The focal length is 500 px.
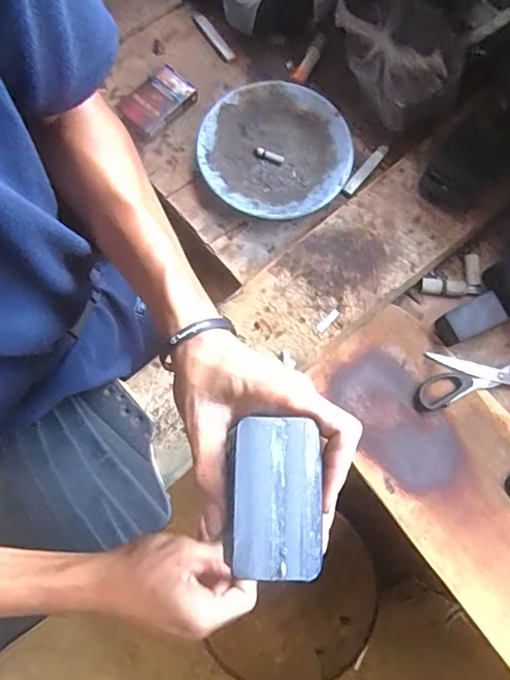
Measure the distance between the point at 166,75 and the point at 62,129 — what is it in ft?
1.101

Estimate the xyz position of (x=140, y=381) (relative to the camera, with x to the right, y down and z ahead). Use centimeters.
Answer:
(-13.1, 4.8, 57.8)

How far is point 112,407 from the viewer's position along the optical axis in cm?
55.7

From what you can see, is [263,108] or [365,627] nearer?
[263,108]

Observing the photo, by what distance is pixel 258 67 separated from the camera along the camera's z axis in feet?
2.255

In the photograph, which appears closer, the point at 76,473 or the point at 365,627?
the point at 76,473

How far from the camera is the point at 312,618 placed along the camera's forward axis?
92.1 centimetres

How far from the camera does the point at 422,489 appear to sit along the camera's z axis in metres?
0.565

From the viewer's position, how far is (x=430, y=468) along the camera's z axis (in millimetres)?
572

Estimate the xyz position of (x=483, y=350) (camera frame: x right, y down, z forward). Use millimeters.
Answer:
(278, 12, 602)

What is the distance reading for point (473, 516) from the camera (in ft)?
1.840

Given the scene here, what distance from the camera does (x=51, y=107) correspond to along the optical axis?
0.341 meters

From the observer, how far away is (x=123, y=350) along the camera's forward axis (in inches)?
22.40

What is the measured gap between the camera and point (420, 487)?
0.566 m

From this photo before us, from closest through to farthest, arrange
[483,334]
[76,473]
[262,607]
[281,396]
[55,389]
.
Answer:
[281,396] → [55,389] → [76,473] → [483,334] → [262,607]

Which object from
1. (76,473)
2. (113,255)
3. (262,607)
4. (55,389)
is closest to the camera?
(113,255)

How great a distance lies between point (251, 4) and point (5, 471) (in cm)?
63.4

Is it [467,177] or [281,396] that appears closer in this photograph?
[281,396]

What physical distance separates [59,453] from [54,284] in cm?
24.8

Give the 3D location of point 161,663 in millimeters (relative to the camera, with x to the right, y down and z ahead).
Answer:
(-223, 773, 1205)

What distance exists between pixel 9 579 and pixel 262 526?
8.38 inches

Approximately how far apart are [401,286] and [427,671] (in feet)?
3.663

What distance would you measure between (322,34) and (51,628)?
4.451ft
